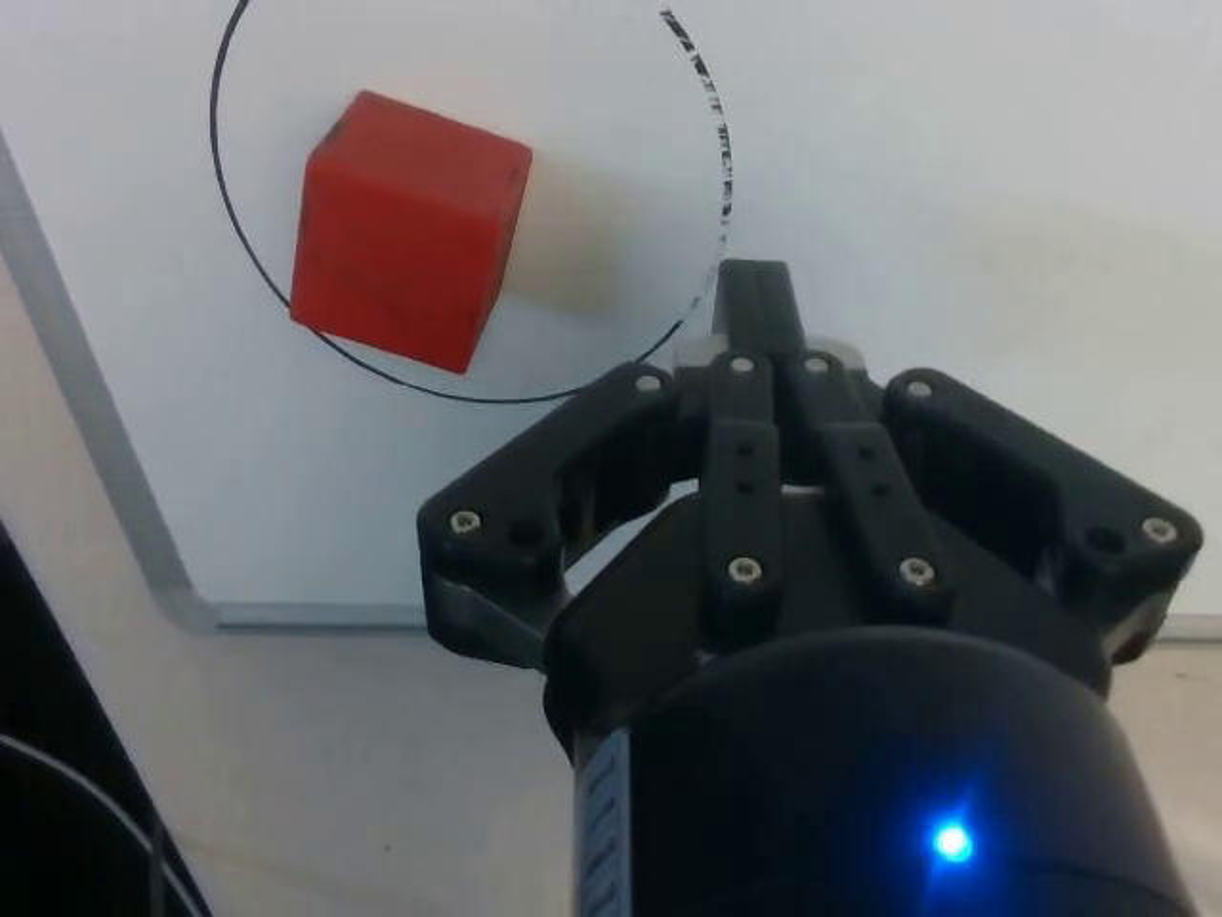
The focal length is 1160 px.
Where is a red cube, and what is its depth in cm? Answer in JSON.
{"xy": [413, 191], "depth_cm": 28.0}
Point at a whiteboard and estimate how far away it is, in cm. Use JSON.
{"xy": [982, 180], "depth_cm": 31.9}
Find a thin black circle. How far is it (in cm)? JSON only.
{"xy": [722, 132], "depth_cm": 31.9}
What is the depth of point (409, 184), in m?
0.28
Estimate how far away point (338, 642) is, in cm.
48.0
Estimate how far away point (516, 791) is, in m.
0.53
